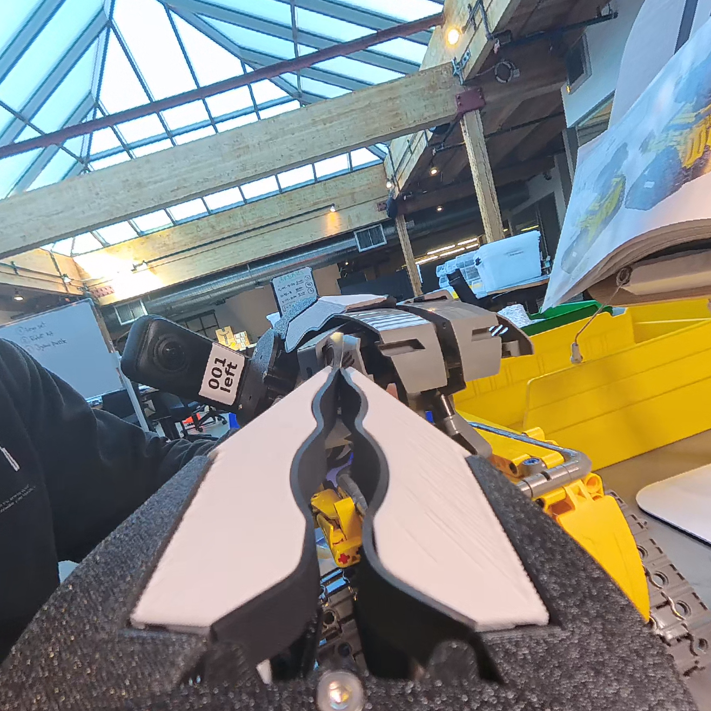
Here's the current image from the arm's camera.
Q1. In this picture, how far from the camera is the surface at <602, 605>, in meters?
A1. 0.062 meters

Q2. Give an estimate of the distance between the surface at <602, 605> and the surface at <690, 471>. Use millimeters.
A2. 352 millimeters

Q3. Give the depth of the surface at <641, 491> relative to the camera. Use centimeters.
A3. 32.1 centimeters

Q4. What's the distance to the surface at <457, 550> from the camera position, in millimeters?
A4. 70 millimeters

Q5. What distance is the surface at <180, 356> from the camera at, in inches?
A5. 11.5 inches

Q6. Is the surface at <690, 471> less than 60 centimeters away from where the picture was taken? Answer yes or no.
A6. Yes

